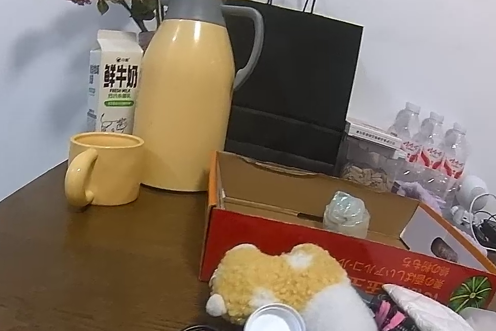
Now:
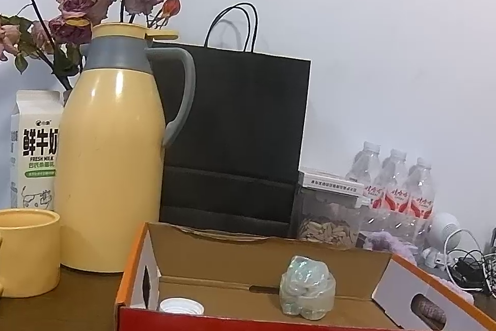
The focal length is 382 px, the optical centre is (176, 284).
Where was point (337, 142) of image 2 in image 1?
[382, 99]
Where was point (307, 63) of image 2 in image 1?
[360, 28]
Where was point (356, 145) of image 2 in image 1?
[399, 103]
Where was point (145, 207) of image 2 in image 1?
[215, 138]
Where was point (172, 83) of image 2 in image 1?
[243, 36]
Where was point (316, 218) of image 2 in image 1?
[358, 163]
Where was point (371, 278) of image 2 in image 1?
[400, 220]
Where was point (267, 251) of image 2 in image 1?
[315, 184]
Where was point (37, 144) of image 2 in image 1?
[117, 77]
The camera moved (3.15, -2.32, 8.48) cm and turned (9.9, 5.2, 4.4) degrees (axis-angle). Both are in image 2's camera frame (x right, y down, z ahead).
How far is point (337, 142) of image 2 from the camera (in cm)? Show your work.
Match in image 1: (382, 99)
Lens distortion: too large to triangulate
Estimated depth ~ 63.2 cm
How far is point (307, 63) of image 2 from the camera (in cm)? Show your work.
Match in image 1: (360, 28)
Lens distortion: too large to triangulate
Estimated depth ~ 47.9 cm
